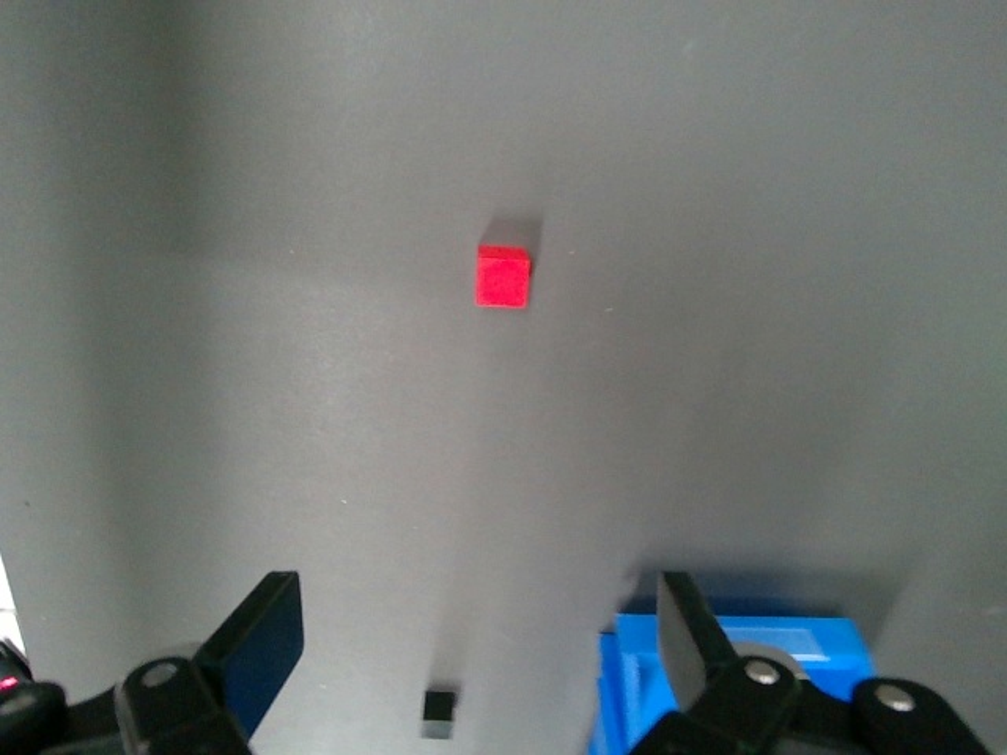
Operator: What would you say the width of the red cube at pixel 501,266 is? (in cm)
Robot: The red cube at pixel 501,266 measures 3.6 centimeters across.
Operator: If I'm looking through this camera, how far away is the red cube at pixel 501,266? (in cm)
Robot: Measured from the camera, the red cube at pixel 501,266 is 41.9 centimeters away.
